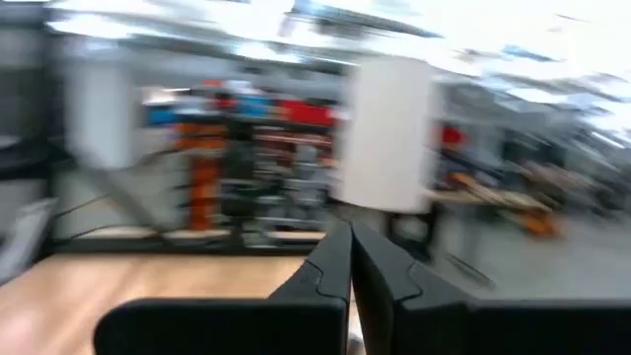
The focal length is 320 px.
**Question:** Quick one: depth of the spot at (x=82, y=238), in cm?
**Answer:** Its depth is about 67.5cm.

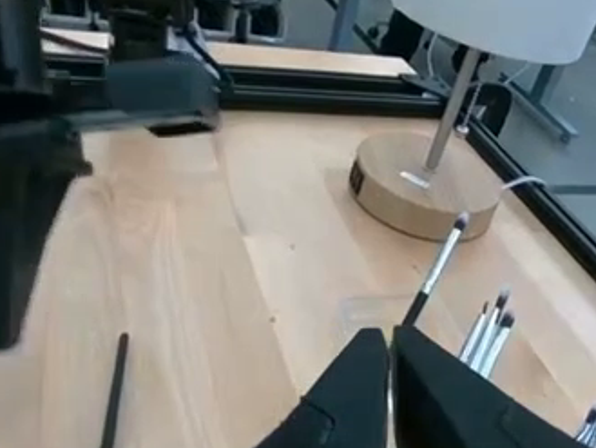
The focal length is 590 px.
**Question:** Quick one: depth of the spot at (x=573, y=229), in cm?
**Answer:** Its depth is about 53.7cm.

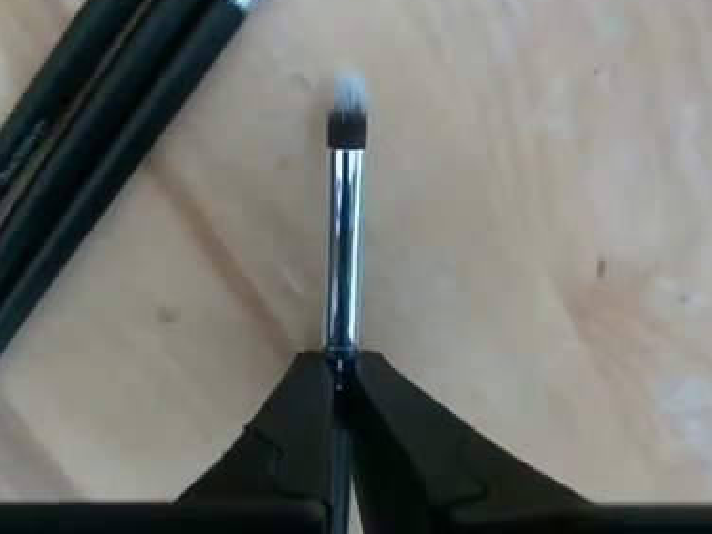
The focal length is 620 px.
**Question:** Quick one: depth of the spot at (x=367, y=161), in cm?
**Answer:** Its depth is about 11.0cm.

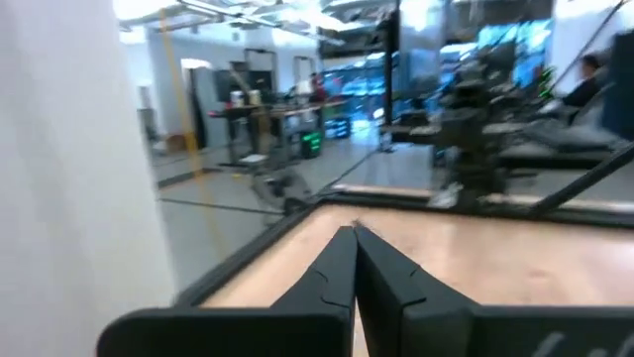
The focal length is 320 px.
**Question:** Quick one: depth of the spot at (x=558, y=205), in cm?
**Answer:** Its depth is about 65.3cm.

